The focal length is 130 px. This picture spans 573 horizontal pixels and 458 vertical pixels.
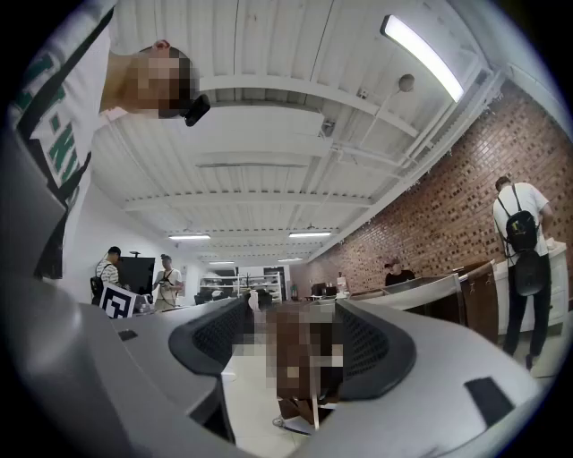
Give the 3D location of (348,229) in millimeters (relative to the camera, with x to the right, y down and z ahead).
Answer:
(1774, 3, 3880)

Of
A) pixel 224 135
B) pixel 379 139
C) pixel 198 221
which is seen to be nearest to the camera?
pixel 224 135

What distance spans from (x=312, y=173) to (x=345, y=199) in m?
1.116

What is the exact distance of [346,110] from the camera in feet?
4.146

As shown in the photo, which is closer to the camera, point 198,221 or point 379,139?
point 379,139

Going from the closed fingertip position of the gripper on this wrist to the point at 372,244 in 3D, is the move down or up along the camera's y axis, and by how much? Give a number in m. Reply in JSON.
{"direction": "down", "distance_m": 0.318}

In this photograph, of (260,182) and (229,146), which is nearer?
(229,146)

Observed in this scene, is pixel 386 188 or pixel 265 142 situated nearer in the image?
pixel 265 142

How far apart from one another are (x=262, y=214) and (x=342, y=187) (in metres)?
1.941

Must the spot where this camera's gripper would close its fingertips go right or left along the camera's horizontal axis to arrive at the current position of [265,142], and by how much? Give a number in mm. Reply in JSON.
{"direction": "left", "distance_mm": 256}

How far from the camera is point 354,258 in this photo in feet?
11.940

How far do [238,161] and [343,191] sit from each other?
2.190 metres

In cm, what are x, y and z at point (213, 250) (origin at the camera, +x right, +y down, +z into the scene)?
(-287.0, 81.5, 468.1)

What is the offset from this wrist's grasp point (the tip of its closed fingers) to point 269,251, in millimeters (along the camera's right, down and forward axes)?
(-730, 788, 4872)

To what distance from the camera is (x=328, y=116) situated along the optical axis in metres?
1.353

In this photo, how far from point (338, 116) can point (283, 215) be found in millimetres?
2458

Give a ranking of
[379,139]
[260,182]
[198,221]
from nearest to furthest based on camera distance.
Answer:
[379,139], [260,182], [198,221]

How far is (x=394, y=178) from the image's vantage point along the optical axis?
7.613 feet

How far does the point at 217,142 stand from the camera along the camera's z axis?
121.0 cm

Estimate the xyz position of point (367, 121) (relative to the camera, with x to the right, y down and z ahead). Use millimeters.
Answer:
(1036, -1443, 1369)

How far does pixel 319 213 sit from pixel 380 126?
2381 millimetres

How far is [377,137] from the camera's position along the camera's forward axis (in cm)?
157.7

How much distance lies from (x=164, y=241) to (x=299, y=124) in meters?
5.293

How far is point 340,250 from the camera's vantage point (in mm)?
4348

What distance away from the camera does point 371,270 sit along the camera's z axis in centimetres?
300.0

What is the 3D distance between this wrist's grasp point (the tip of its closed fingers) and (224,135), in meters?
1.611

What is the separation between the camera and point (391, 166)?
2044mm
